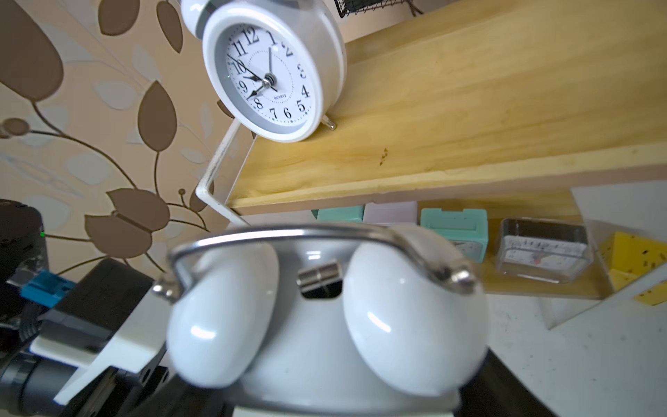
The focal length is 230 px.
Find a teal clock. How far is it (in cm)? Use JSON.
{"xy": [462, 228], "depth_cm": 22.4}
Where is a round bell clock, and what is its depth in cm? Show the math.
Pixel: (274, 47)
Opposite edges: (206, 71), (346, 71)
Span in pixels = 346 - 206 = 140 px
Physical span ≈ 9.1 cm
Distance = focal length * physical span / span in pixels = 230 * 9.1 / 140 = 14.9 cm
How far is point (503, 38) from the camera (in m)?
0.168
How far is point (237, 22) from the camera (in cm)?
12.5
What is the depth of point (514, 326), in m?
0.341
